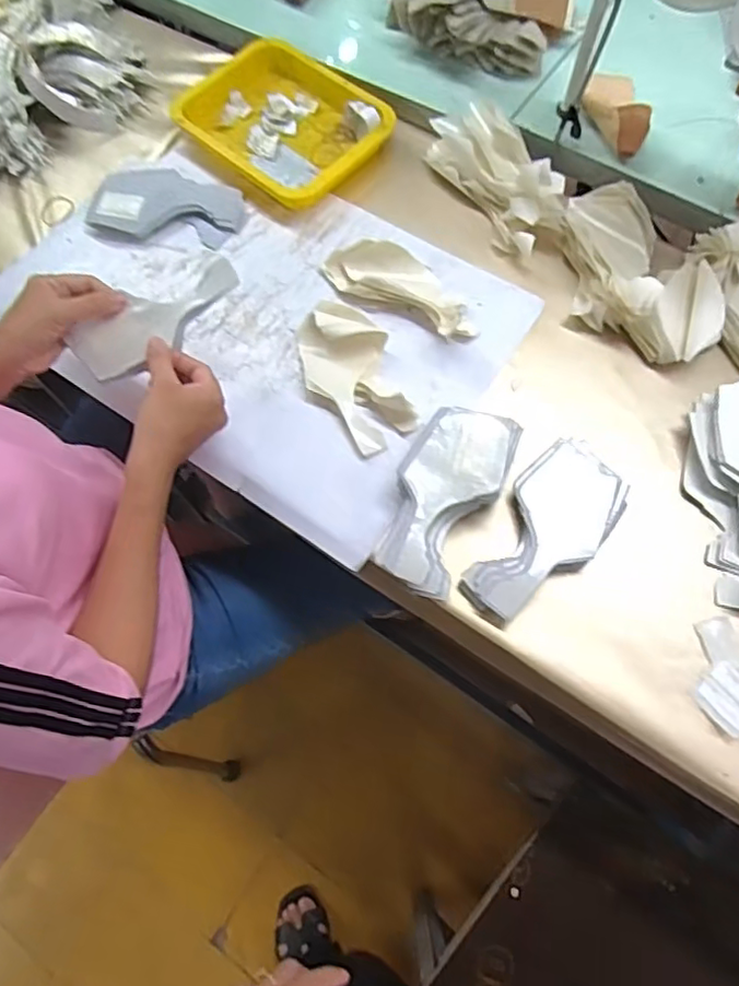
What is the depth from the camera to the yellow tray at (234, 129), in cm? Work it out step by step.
Edge pixels: (211, 73), (357, 172)
Physical size across the view ~ 23.2 cm
Apparent size = sqrt((357 - 211)**2 + (172 - 73)**2) = 176 px
Focal length ~ 650 px
Depth = focal length * physical size / apparent size = 650 * 23.2 / 176 = 85.7 cm
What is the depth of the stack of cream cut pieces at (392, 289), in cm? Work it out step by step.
Edge pixels: (322, 264), (476, 330)
Physical size across the view ~ 19.2 cm
Apparent size = sqrt((476 - 322)**2 + (330 - 264)**2) = 168 px
Depth = focal length * physical size / apparent size = 650 * 19.2 / 168 = 74.3 cm
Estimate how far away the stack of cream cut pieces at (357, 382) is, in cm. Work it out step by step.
Edge pixels: (310, 312), (409, 432)
Physical size across the view ~ 17.1 cm
Apparent size = sqrt((409 - 310)**2 + (432 - 312)**2) = 156 px
Depth = focal length * physical size / apparent size = 650 * 17.1 / 156 = 71.3 cm
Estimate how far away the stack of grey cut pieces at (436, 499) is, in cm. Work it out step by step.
Edge pixels: (488, 412), (401, 582)
Physical size across the view ~ 18.8 cm
Apparent size = sqrt((488 - 401)**2 + (582 - 412)**2) = 191 px
Depth = focal length * physical size / apparent size = 650 * 18.8 / 191 = 64.0 cm
